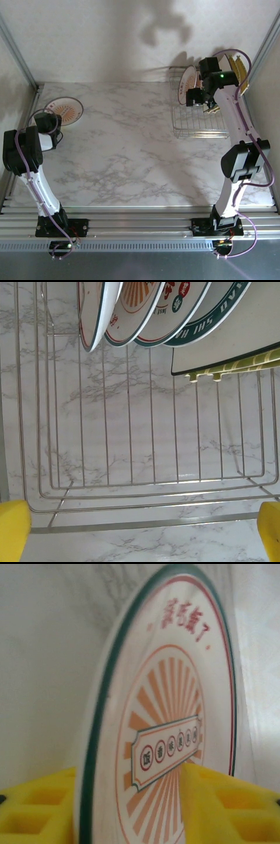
forward distance from fingertips along the tool axis to the square white plate at column 260, row 322: 15.3 centimeters
jaw alignment to the square white plate at column 260, row 322: 10.2 centimeters right and 6.9 centimeters up
